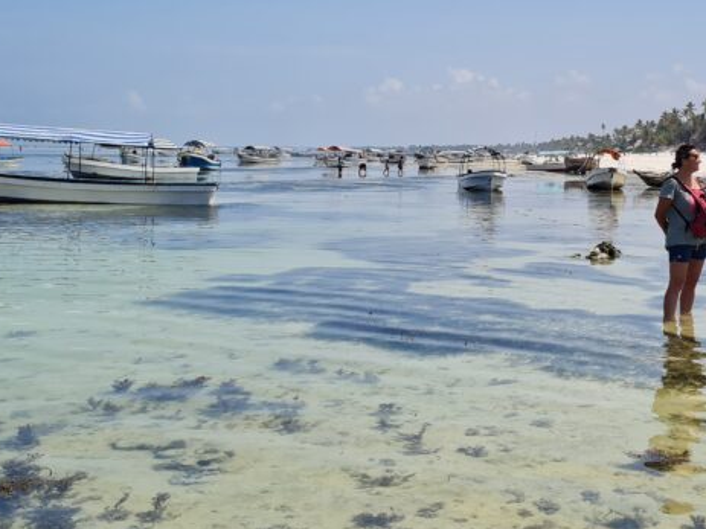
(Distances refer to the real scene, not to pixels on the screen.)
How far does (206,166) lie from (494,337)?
39518 millimetres

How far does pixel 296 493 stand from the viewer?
595cm

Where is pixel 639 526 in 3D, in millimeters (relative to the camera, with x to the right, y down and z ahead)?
(1665, 1524, 5032)

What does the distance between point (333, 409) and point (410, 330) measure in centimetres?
382

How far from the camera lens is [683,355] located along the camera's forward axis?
30.9 ft

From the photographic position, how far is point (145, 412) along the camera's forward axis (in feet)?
26.3

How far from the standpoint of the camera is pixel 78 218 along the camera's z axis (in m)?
35.7

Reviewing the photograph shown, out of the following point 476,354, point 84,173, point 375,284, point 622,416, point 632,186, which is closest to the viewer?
point 622,416

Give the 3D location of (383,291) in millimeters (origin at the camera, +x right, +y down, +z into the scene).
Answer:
(568, 458, 15229)

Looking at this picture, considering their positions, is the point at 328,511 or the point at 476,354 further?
the point at 476,354

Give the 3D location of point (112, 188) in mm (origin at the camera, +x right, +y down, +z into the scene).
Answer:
(-10213, -3418, 40786)

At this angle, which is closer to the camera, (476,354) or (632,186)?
(476,354)

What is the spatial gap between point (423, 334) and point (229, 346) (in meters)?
2.33

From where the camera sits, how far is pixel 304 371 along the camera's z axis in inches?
371

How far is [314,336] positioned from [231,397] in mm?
2994

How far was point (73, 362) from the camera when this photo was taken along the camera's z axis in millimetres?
10163

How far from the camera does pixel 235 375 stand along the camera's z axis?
9.33 meters

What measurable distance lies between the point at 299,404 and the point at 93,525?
272 centimetres

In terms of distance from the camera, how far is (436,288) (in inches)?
608

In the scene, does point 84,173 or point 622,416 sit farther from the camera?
point 84,173

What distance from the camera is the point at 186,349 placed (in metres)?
10.7

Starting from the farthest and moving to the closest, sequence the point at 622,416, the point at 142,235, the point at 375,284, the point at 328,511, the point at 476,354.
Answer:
the point at 142,235 → the point at 375,284 → the point at 476,354 → the point at 622,416 → the point at 328,511

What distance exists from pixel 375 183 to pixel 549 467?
69.9 m
